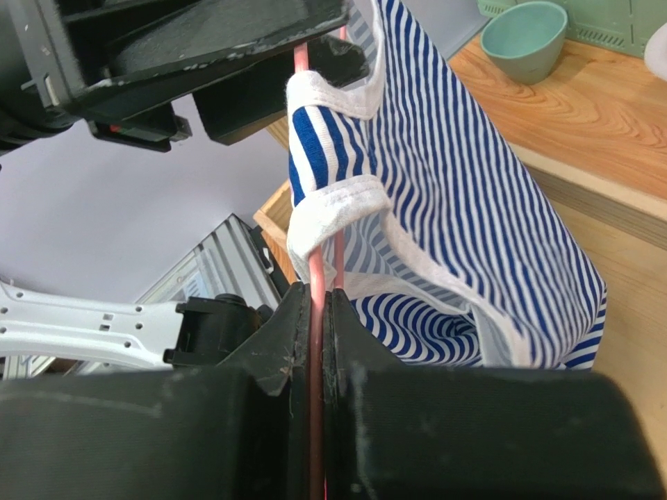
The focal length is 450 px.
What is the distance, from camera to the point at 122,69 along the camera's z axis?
0.446 ft

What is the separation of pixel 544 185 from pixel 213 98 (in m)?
0.344

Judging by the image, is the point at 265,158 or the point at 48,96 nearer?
the point at 48,96

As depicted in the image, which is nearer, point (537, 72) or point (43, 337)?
point (43, 337)

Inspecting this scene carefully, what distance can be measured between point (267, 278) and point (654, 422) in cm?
44.8

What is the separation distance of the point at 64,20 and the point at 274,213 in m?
0.488

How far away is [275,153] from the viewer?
69.9 cm

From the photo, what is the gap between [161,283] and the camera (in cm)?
74.5

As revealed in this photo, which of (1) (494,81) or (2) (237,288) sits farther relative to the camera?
(2) (237,288)

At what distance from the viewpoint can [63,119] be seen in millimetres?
178

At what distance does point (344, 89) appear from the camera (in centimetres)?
19.3

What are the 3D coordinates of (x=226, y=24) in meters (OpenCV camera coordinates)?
(-0.032, -0.067, 0.132)

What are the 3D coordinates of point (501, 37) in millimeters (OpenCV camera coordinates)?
(203, -258, 544)

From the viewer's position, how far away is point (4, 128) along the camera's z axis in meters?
0.173

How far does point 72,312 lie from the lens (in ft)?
1.306

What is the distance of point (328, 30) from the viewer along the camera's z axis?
131mm

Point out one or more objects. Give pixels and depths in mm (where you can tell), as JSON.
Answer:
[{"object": "hanger wire", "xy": [313, 273]}, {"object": "teal bowl", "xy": [525, 36], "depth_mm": 539}]

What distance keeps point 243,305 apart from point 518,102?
1.294 ft
